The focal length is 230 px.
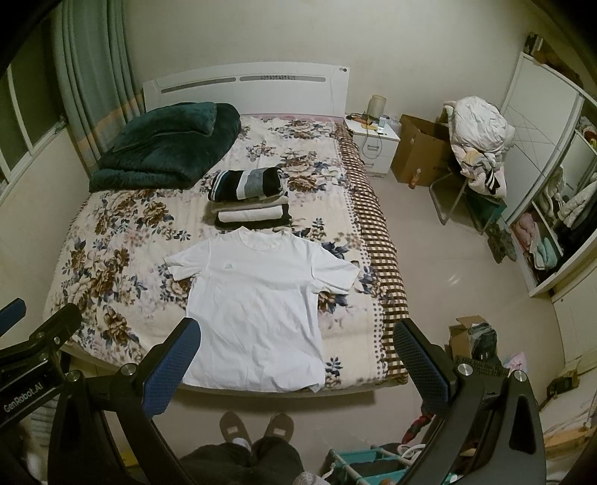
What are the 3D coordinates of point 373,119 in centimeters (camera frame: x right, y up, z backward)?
(76.8, 135.1, -193.4)

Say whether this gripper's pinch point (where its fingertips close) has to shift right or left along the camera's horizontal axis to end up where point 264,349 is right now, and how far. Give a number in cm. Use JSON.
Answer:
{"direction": "left", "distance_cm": 12.0}

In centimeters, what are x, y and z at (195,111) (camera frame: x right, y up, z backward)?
(-72.2, 102.1, -129.3)

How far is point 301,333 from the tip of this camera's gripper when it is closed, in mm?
728

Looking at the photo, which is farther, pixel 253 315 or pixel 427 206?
pixel 427 206

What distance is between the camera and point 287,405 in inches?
42.42

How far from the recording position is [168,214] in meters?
1.083

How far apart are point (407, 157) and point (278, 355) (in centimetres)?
214.4

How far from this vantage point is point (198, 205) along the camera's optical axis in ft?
3.711

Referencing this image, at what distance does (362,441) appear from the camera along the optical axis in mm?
958

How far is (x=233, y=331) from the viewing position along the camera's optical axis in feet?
2.613

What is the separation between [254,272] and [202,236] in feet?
1.089

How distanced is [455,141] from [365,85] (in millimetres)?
985

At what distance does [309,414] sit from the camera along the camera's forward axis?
41.56 inches

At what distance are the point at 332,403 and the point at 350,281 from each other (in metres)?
0.748

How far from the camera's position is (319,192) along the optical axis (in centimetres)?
122.5

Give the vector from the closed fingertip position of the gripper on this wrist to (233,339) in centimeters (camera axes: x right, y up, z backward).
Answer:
(-23.3, -27.4, -65.2)

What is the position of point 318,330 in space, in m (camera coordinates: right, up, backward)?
(0.079, -0.281, -0.818)

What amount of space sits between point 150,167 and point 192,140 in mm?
324

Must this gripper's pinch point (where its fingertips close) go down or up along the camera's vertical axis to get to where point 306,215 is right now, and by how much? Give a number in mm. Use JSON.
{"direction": "up", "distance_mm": 227}

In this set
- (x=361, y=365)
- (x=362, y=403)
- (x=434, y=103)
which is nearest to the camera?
(x=361, y=365)

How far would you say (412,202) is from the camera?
2087 mm

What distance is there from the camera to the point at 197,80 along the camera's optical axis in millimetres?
1551

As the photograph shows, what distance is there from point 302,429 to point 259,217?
1.146 m

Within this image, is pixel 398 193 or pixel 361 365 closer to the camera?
pixel 361 365

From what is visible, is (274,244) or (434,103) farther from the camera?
(434,103)

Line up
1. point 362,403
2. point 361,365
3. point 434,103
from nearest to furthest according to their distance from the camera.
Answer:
point 361,365 < point 362,403 < point 434,103
